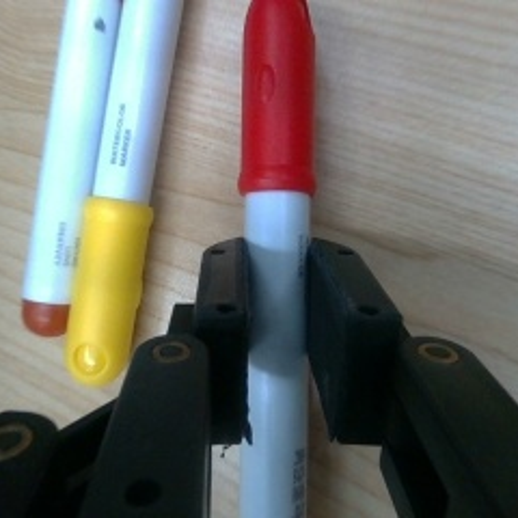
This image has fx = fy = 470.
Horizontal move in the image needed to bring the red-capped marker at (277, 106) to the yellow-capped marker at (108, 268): left.
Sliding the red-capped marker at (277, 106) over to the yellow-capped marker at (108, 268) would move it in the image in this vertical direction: down.
